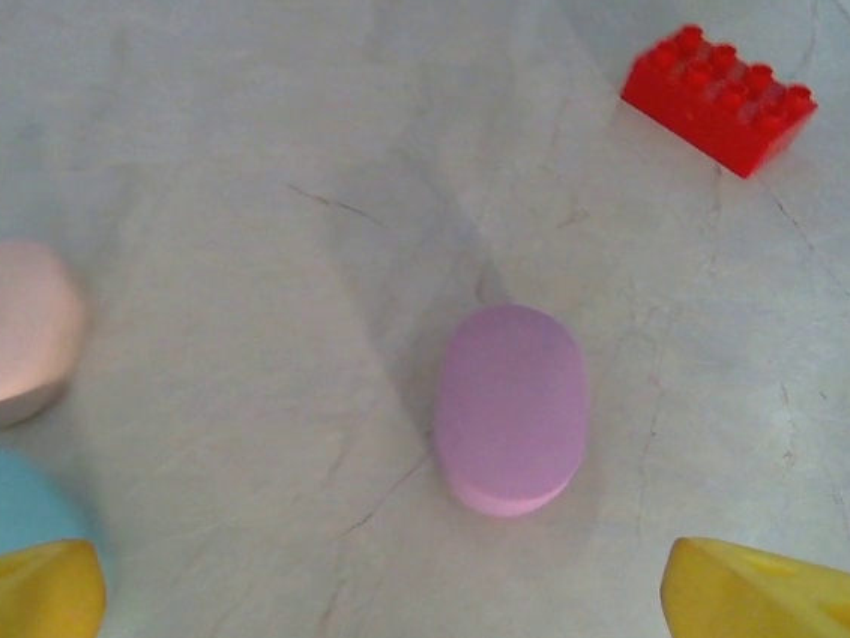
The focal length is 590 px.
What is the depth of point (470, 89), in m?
0.26
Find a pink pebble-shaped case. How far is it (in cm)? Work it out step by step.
Location: (511, 416)
Edge pixels: (511, 305), (511, 515)
Size in the image = 515 - 305 = 210 px
True size ~ 6.0 cm
Depth = focal length * true size / size in the image = 590 * 6.0 / 210 = 16.9 cm
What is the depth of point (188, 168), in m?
0.24
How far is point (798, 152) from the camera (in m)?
0.24
